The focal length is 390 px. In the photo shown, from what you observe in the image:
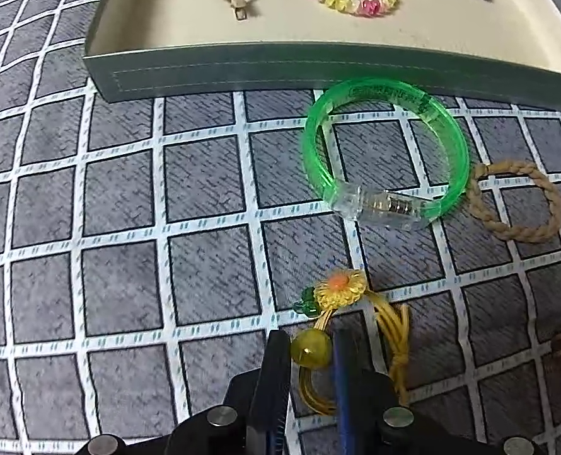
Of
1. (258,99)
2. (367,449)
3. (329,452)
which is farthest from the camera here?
(258,99)

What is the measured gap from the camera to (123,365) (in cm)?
13.8

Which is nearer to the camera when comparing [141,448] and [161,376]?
[141,448]

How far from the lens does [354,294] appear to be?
0.128 m

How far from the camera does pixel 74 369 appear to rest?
136 millimetres

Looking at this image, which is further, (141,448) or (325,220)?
(325,220)

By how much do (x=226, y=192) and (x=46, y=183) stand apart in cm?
9.0

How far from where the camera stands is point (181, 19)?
19.4cm

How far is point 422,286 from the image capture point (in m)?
0.153

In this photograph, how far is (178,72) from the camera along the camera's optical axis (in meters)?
0.163

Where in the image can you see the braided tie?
(517,198)

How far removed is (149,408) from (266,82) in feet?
0.496

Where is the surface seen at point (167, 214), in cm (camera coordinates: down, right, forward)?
(-0.5, -4.7, 15.9)

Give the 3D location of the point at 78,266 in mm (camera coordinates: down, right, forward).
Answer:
(16, -86, 149)

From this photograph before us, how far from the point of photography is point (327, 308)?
0.128 meters

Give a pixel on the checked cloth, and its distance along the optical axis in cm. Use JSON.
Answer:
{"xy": [57, 252], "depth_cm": 15.1}

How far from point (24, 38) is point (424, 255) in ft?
0.899

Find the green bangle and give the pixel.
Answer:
[384,151]

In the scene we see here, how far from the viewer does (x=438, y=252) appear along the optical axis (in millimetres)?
158

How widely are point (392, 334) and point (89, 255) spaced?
12.9 cm

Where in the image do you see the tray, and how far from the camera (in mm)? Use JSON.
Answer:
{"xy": [347, 69], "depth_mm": 168}

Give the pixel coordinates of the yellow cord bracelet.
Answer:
[311,349]
